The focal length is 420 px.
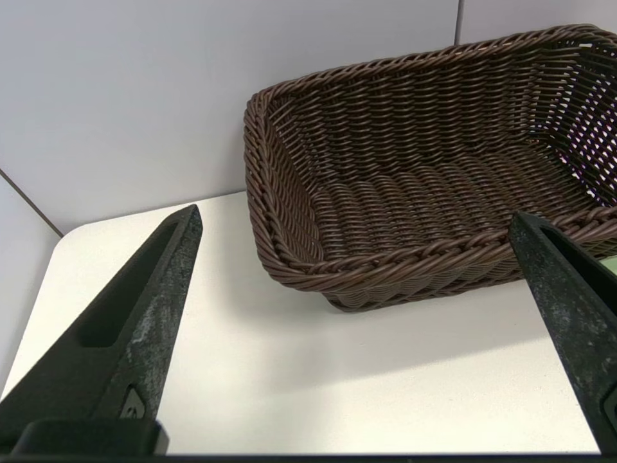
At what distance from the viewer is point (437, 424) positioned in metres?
0.253

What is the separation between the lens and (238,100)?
1.160ft

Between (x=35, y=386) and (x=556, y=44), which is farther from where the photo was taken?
(x=556, y=44)

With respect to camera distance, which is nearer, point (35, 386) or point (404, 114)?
point (35, 386)

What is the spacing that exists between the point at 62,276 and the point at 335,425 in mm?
290

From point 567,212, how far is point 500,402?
16.5cm

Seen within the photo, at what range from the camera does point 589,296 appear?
84 millimetres

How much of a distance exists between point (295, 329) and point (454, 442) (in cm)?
13.1

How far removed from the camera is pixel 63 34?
301 mm

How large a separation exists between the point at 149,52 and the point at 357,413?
0.300m

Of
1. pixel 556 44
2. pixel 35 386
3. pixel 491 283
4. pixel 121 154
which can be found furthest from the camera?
pixel 121 154

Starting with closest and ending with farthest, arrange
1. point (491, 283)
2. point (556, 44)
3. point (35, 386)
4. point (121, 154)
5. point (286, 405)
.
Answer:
point (35, 386), point (286, 405), point (491, 283), point (556, 44), point (121, 154)

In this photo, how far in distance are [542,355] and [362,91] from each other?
23.6 cm

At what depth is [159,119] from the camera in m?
0.358

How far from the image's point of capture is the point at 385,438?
25.4cm

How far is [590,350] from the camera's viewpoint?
0.083m

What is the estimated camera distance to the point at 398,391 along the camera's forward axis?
271 mm

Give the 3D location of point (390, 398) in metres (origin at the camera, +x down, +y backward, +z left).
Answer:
(0.109, -0.269, -0.054)

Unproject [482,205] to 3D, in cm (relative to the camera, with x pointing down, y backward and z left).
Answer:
(-2.2, -34.2, -14.6)

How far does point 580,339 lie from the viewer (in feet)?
0.283

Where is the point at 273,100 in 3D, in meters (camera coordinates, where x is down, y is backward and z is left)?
(-0.104, -0.332, 0.028)

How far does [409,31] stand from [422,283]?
0.660 feet

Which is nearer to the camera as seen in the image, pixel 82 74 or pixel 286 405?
pixel 286 405
